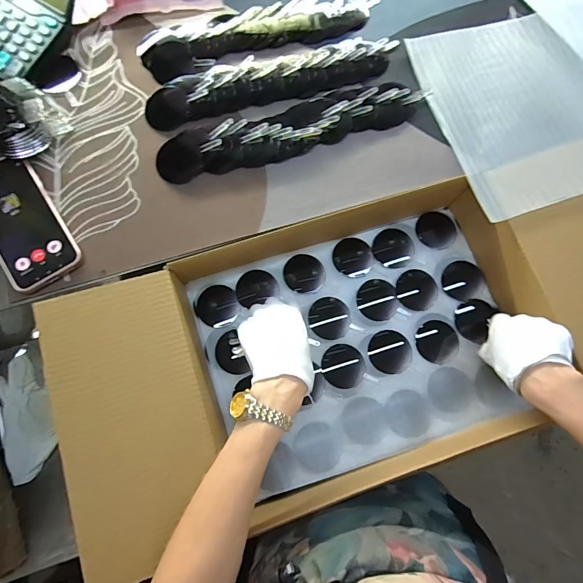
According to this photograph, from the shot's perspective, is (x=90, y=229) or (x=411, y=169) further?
(x=411, y=169)

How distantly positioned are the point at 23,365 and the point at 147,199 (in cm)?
30.4

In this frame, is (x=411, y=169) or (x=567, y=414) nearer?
(x=567, y=414)

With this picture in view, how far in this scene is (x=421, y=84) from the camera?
0.51 m

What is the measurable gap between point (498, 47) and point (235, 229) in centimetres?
45.5

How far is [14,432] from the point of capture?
476mm

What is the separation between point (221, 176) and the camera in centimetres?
46.1

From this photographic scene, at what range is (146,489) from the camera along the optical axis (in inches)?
14.18

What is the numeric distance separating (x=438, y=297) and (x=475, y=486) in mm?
986

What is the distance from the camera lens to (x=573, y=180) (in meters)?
0.47

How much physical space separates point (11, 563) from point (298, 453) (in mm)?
374

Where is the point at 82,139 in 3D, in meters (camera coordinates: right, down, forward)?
(-0.265, -0.191, 0.462)

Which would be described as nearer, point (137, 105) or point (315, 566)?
point (315, 566)

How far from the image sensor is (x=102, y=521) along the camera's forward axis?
34.4cm

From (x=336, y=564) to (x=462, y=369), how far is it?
11.39 inches

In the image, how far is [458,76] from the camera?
0.52 metres

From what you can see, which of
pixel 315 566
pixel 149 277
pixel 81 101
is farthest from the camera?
pixel 81 101

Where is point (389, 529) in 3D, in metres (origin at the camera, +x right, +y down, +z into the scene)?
(0.099, 0.241, 0.366)

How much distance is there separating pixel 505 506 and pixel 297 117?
130.6cm

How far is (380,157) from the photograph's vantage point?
0.48m

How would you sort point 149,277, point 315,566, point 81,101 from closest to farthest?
point 315,566, point 149,277, point 81,101

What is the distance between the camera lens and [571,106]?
51.3 centimetres

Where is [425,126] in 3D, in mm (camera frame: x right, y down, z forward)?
(174, -214, 496)
